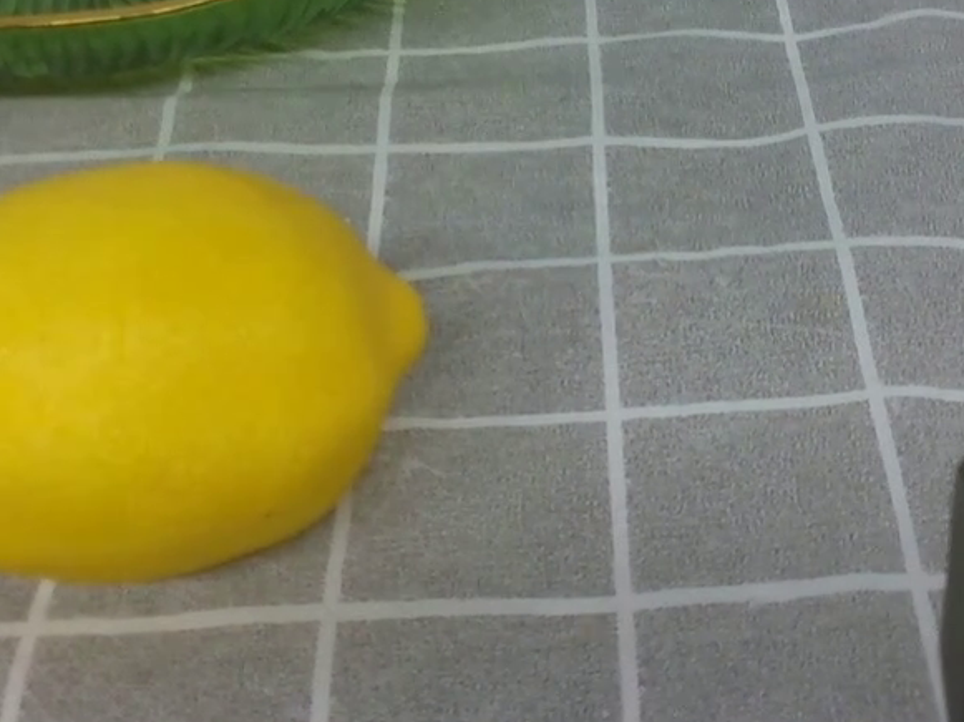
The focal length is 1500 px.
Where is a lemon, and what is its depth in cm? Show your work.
Pixel: (115, 367)
Endpoints: (125, 165), (125, 581)
Apparent size = 581 - 165 = 416 px
Actual size ≈ 6.5 cm
Depth = focal length * actual size / apparent size = 1500 * 6.5 / 416 = 23.4 cm
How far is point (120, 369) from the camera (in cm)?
21.6
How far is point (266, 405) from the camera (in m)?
0.22
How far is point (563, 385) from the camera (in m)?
0.28
